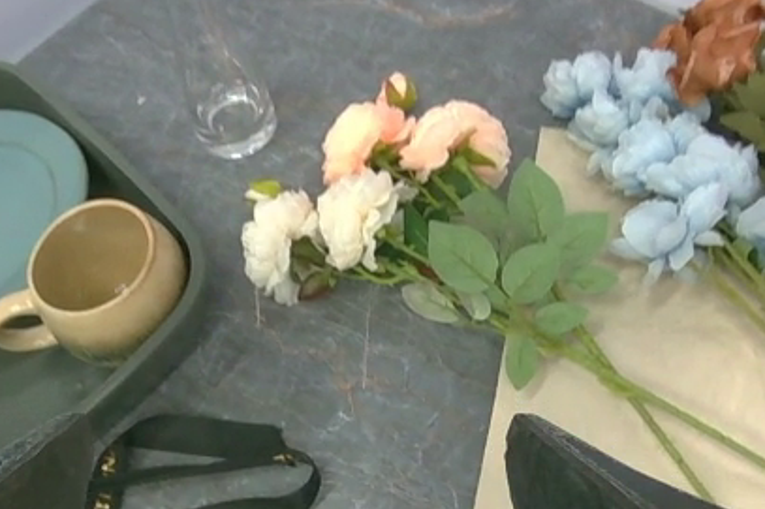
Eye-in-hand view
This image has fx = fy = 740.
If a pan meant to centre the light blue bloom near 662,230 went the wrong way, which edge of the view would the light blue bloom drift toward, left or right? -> right
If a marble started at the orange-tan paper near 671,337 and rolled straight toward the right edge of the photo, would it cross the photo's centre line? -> no
